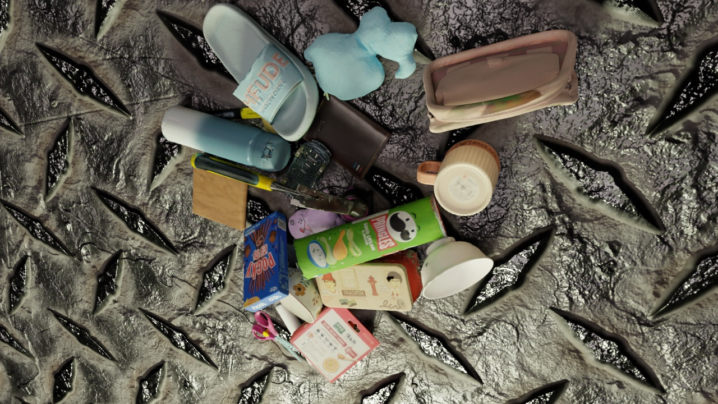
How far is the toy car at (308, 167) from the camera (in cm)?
84.8
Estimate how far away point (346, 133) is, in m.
0.803
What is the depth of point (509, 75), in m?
0.567
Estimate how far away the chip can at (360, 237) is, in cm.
80.6
